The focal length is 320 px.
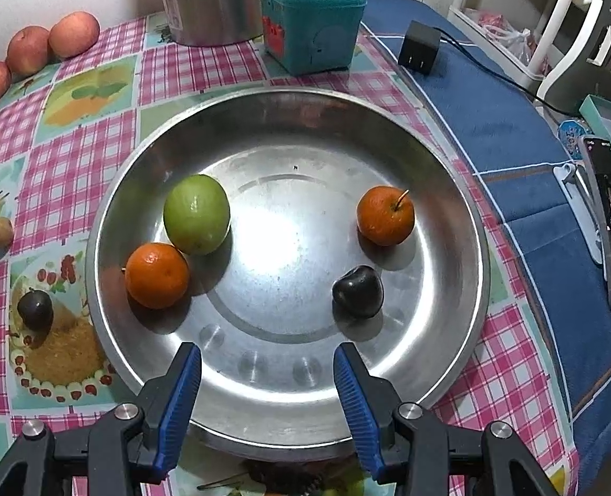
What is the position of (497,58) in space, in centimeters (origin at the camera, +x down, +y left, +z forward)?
(-28.6, -29.8, 36.1)

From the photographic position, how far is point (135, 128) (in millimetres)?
229

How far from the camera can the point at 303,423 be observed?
13.8 cm

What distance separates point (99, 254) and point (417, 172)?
0.203m

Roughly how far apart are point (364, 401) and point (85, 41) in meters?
0.476

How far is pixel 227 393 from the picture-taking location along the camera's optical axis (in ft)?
0.493

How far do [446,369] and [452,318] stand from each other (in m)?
0.033

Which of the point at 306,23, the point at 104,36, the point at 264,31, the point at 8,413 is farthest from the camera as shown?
the point at 104,36

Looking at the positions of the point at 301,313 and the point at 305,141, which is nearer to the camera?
the point at 301,313

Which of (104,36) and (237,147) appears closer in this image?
(237,147)

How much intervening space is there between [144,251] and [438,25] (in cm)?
49.7

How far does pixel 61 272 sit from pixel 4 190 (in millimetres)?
136

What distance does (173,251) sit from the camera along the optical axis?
15.9cm

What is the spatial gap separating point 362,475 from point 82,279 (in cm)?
20.5

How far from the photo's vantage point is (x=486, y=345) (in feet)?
0.575

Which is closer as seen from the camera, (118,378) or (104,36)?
(118,378)

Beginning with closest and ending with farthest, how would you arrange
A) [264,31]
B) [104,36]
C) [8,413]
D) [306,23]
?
1. [8,413]
2. [306,23]
3. [264,31]
4. [104,36]

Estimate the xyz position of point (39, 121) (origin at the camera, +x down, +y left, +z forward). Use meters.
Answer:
(-0.141, 0.270, 0.232)

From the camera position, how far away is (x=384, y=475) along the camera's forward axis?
61 millimetres

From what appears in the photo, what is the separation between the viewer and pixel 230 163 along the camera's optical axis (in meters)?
0.217

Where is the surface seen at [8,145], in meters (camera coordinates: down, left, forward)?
(-0.118, 0.306, 0.218)

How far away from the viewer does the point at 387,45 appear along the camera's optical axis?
0.315 m

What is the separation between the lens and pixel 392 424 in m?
0.072
